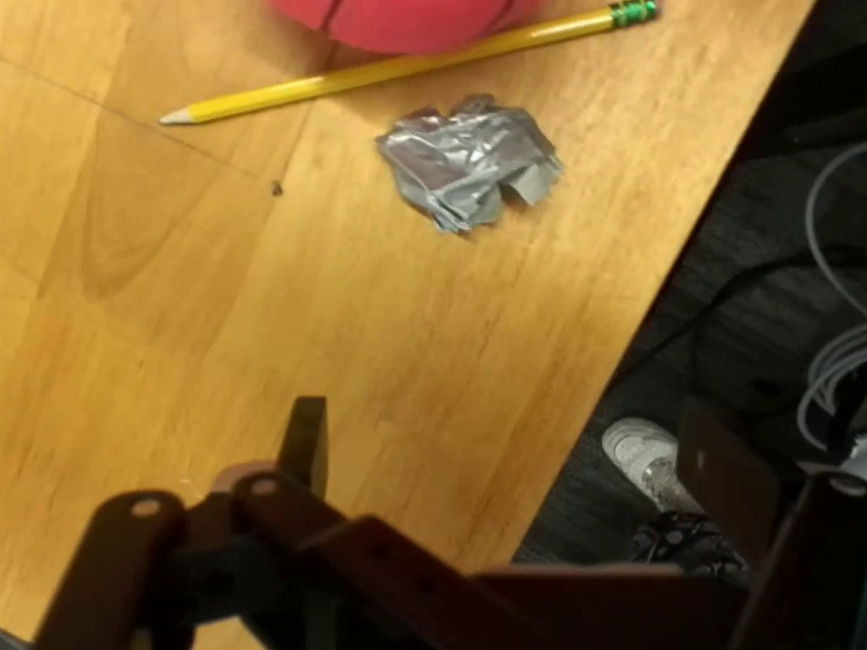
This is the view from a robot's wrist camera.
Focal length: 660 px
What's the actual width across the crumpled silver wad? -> 5.3 cm.
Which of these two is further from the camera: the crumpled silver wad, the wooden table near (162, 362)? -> The wooden table.
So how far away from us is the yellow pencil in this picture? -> 24.5 cm.
